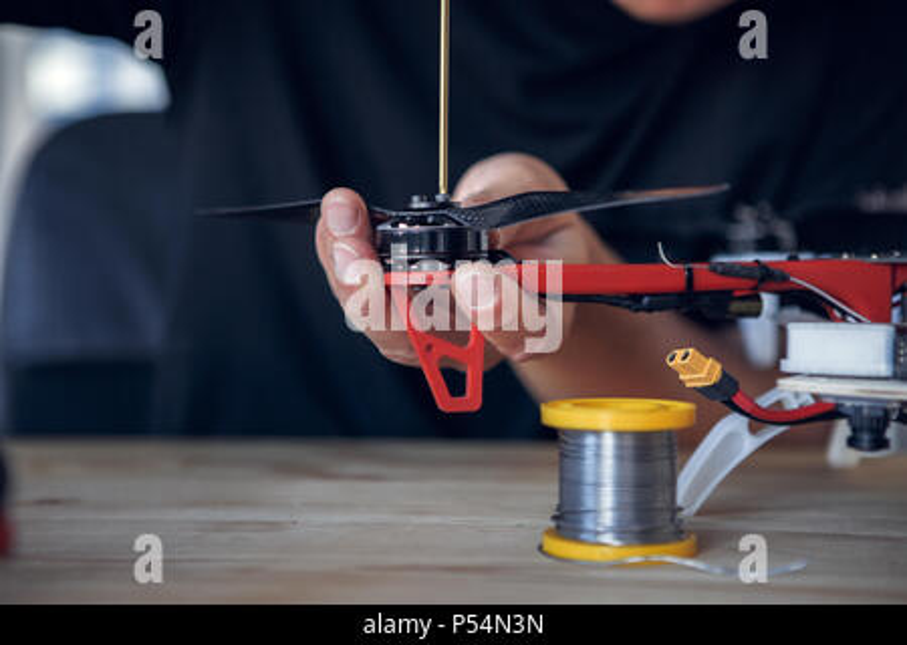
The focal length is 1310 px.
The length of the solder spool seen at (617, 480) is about 4.2cm.
